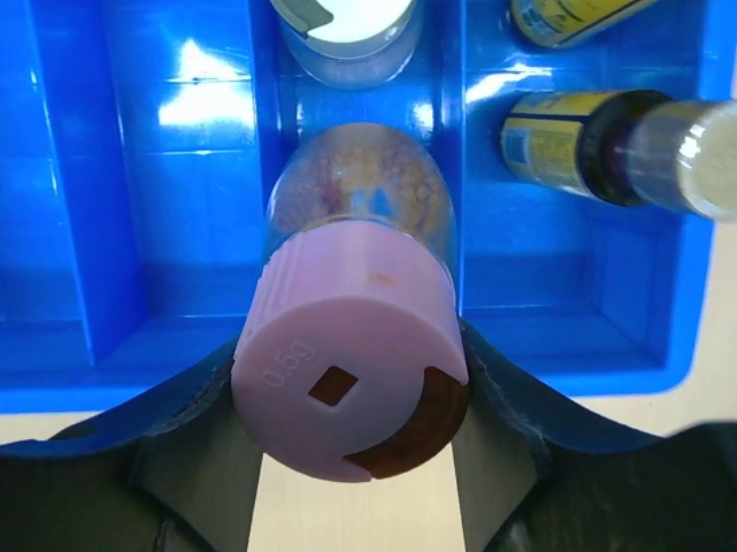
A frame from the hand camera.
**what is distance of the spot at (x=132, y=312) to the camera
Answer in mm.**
271

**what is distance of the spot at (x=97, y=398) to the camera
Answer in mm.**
217

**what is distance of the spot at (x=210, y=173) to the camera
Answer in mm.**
270

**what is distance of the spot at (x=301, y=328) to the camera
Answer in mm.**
98

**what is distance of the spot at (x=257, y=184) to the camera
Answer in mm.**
271

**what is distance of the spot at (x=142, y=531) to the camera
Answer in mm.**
66

